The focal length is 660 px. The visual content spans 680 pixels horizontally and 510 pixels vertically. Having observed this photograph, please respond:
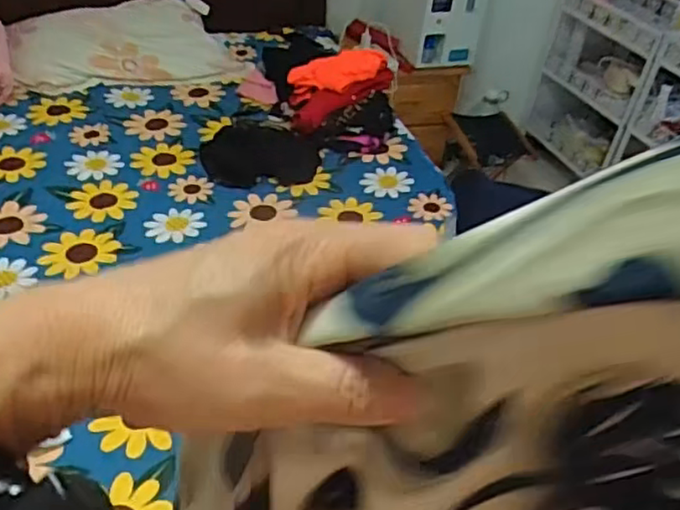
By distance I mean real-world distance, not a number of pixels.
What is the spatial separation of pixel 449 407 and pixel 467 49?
254.7 cm

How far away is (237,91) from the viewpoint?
207.9 cm

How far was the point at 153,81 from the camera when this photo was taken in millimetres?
2053

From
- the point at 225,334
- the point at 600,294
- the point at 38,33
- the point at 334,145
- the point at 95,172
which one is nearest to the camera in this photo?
the point at 600,294

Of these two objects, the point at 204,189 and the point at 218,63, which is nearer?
the point at 204,189

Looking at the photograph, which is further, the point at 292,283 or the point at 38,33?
the point at 38,33

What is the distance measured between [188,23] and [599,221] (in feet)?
7.731

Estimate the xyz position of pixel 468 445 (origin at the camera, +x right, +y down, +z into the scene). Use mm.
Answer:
(43, 65, 225)

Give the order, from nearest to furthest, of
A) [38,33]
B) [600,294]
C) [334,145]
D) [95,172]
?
1. [600,294]
2. [95,172]
3. [334,145]
4. [38,33]

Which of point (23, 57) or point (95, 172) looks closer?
point (95, 172)

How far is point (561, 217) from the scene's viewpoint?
173mm

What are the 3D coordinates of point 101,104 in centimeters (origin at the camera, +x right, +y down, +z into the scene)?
(-70.5, -44.4, 190.8)

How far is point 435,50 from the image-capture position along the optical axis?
2.535 meters

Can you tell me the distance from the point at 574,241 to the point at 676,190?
0.084ft

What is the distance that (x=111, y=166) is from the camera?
1.666 metres

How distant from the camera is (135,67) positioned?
6.668ft

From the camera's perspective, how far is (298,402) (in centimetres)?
19.1

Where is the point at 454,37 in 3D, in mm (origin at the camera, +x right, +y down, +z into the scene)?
(439, -834, 2540)

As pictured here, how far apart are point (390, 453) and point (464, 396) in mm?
31

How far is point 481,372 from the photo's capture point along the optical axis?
0.705ft

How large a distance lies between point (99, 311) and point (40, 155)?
1.652m

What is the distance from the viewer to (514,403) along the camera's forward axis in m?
0.221

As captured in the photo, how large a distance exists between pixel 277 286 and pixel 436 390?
64 mm
